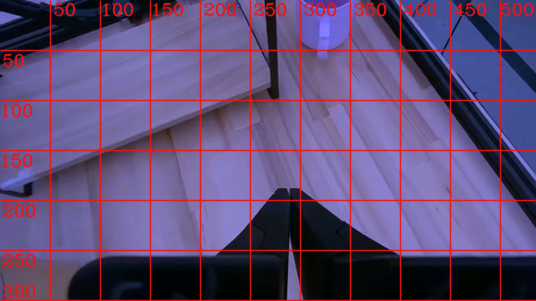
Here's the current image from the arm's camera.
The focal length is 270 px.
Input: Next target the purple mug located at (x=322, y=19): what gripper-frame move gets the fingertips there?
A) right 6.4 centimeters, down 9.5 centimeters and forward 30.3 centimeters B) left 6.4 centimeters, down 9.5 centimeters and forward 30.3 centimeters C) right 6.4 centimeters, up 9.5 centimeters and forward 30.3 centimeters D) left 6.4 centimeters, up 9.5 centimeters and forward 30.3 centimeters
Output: C
